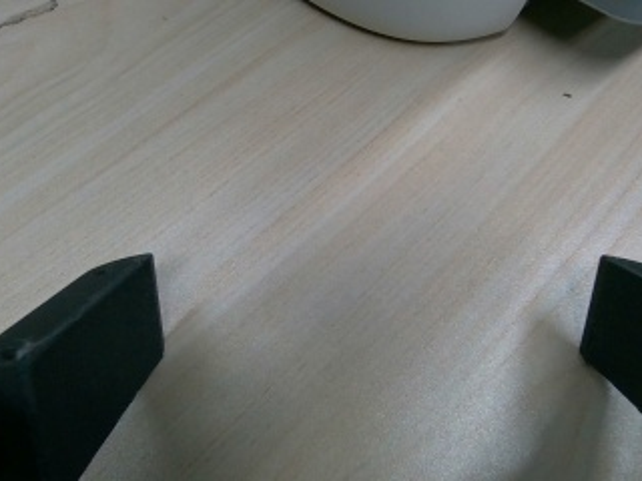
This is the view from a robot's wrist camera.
Query: camera to the point at (462, 379) distance pls
Reply in plain English.
Result: The camera depth at the point at (462, 379) is 9.3 cm.
Query: distance camera the point at (392, 151)
Reply in plain English.
Result: As far as I can tell, the point at (392, 151) is 12.1 cm from the camera.
Query: What's the distance from my viewpoint to the point at (27, 133)? Reply in plain English.
Result: The point at (27, 133) has a depth from the camera of 12.6 cm.
Query: What's the as-the-crow-flies distance from the point at (476, 387) to the point at (502, 305)? Reply in plain English.
Result: The distance from the point at (476, 387) to the point at (502, 305) is 2.0 cm.
Query: Work out how far the point at (484, 135) is from the camera's viewpoint. Reply in plain English.
Result: Looking through the camera, the point at (484, 135) is about 12.3 cm away.
Query: How far is the point at (550, 263) from me, looking through this camera? Reply in plain English.
Result: The distance from the camera to the point at (550, 263) is 10.5 cm.
Query: Any idea how far the point at (550, 263) is from the point at (484, 135)? Reply in plain English.
Result: A string stretched from the point at (550, 263) to the point at (484, 135) would measure 4.1 cm.
Query: Check whether the distance from the camera to the point at (502, 305) is below 4.1 cm. True or false?
Result: false
